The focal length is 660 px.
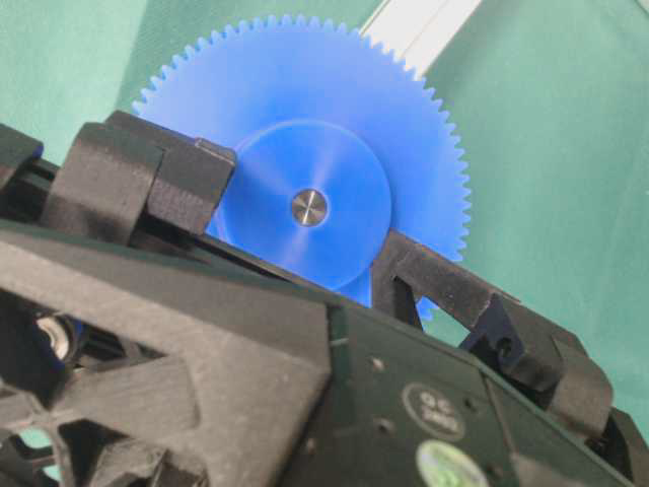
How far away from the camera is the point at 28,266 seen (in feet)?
0.298

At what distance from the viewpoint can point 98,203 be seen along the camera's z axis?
116 mm

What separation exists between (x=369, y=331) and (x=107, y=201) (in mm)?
52

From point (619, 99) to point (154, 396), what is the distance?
24.3cm

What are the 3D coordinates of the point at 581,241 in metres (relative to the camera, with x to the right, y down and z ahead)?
(0.108, -0.005, 0.273)

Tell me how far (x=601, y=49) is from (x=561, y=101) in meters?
0.026

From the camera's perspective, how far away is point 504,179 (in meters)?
0.278

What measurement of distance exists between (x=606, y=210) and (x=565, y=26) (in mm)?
77

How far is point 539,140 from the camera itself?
0.897ft

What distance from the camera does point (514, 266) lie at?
0.278m

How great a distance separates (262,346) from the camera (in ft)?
0.296

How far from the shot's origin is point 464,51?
277mm

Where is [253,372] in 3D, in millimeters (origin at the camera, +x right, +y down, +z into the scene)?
(-9, 16, 89)

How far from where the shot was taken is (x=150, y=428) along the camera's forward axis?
3.55 inches

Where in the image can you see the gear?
(303, 121)

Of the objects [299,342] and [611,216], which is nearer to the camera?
[299,342]

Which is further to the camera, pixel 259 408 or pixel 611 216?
pixel 611 216

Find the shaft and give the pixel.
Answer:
[309,206]

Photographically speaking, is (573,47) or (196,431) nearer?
(196,431)
